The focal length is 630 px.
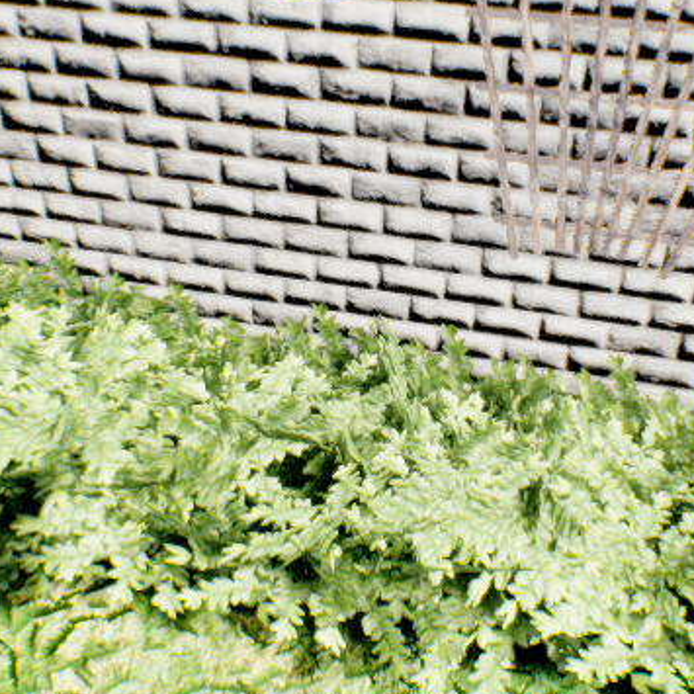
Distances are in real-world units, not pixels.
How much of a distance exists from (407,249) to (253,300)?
2.26 ft

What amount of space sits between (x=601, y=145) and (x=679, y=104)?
0.27 m

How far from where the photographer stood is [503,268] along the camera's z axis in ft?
7.47

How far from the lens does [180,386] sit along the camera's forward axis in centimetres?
219

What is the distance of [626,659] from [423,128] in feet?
5.75

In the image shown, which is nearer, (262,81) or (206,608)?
(206,608)

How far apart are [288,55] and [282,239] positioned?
2.25 ft

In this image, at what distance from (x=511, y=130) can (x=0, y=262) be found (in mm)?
2172

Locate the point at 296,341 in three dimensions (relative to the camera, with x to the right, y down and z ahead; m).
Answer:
(-0.18, -0.03, 2.33)

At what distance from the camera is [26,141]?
2.51m

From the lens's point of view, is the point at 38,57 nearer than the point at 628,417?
No

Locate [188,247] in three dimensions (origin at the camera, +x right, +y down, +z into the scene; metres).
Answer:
(-0.63, -0.42, 2.56)

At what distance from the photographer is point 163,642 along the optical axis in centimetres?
236

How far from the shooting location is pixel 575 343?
235 centimetres

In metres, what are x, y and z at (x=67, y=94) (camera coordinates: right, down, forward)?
(-1.05, -0.97, 2.38)

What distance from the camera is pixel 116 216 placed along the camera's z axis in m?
2.58

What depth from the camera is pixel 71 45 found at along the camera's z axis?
2.28 m

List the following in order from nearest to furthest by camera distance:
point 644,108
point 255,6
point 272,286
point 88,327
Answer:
point 644,108
point 255,6
point 88,327
point 272,286

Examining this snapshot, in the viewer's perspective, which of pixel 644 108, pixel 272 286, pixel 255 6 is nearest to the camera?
pixel 644 108

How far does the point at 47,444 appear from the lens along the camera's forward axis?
83.3 inches

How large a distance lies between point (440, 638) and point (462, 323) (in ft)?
3.52

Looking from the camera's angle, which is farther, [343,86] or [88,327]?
[88,327]

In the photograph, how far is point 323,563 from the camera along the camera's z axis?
2007 millimetres
